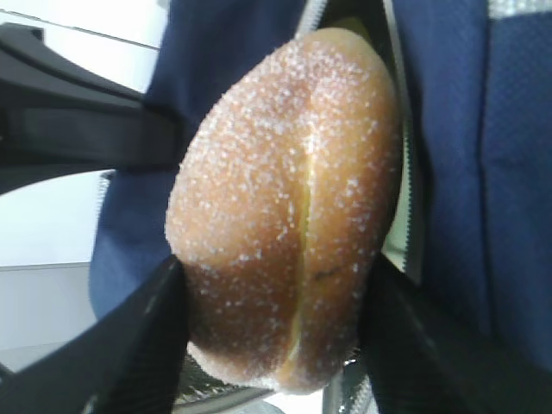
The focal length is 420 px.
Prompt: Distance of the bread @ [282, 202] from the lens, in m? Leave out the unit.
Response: 0.100

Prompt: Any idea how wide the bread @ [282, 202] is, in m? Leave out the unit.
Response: 0.055

